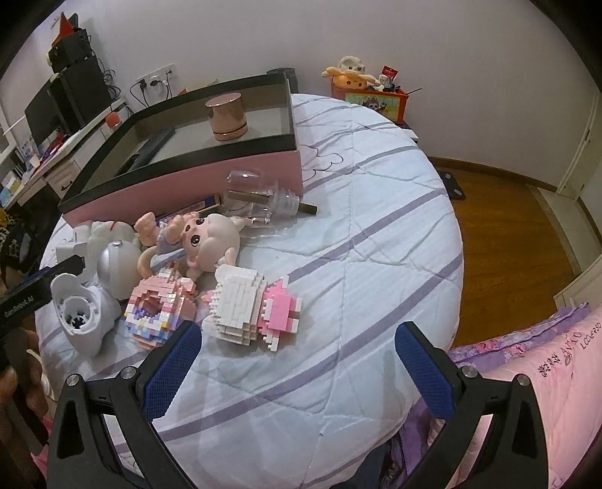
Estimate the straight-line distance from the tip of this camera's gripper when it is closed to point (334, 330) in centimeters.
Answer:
2.2

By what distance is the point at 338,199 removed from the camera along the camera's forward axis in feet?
0.606

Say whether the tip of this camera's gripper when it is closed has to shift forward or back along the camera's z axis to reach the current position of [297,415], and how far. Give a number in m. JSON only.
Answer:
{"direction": "back", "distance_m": 0.025}

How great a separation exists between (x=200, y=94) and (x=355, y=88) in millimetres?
739

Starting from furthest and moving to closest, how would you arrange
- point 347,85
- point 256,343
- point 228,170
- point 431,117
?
point 431,117 > point 347,85 > point 228,170 > point 256,343

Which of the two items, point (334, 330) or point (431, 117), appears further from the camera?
point (431, 117)

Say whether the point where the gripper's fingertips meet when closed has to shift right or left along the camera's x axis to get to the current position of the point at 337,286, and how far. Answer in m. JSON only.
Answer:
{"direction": "right", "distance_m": 0.025}

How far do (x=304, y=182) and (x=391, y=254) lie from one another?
0.099 m

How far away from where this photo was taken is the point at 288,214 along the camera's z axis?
0.557 feet

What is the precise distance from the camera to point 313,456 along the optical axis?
0.301ft

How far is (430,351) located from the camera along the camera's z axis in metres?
0.076

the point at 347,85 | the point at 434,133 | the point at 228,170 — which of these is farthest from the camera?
the point at 434,133

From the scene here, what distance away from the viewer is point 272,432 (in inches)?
3.89

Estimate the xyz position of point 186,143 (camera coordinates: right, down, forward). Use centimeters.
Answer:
(-15.2, -15.8, 26.7)

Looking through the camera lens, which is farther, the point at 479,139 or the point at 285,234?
the point at 479,139

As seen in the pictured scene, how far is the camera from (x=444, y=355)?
72mm

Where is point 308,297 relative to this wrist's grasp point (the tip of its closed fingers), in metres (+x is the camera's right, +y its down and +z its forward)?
(0.006, -0.012, 0.012)

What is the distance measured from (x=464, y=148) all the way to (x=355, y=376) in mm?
1718

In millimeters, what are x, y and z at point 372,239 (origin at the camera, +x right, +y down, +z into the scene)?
(54, -13, 161)

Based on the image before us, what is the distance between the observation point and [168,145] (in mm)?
273

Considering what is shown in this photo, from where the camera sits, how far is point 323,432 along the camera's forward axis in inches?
3.86

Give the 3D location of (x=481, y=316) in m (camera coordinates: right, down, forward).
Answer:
(0.828, 0.261, 0.771)

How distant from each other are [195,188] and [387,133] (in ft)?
0.757

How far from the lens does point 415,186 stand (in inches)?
7.45

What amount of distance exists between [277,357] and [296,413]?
34mm

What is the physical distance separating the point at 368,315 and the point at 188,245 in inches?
4.70

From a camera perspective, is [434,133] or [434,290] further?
[434,133]
